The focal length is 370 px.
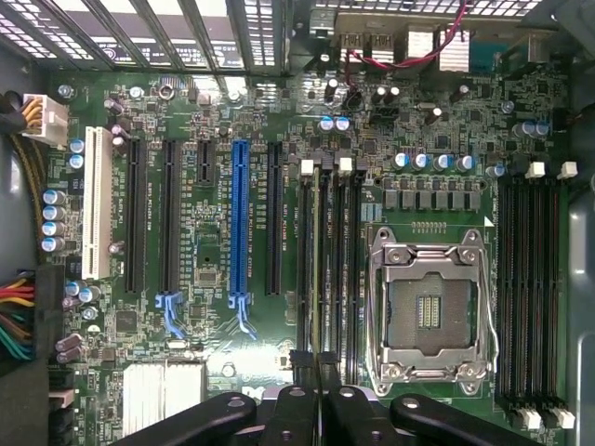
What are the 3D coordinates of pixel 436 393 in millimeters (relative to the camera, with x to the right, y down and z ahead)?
(86, 103, 224)

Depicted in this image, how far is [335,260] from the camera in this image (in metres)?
0.220

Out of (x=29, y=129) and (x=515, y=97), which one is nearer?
(x=29, y=129)

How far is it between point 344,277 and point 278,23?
14.0 centimetres

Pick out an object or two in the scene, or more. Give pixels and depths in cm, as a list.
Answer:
- CPU socket (430, 310): 22.2 cm
- ram (316, 270): 21.9 cm

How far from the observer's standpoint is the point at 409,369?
0.721 feet

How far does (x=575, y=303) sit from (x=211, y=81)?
263 mm

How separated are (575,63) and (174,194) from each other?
260 mm

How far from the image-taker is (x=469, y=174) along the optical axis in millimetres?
226

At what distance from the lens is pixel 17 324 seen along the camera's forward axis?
0.607 feet

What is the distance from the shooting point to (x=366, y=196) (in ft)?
0.732

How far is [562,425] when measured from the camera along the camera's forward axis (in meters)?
0.212

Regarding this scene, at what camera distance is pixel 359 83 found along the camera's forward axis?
0.223 meters

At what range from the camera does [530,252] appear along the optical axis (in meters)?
0.225

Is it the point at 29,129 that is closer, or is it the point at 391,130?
the point at 29,129

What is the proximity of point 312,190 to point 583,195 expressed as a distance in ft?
0.546

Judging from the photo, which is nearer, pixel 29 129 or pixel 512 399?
pixel 29 129

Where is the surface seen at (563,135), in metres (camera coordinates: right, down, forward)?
(0.170, -0.059, 0.230)
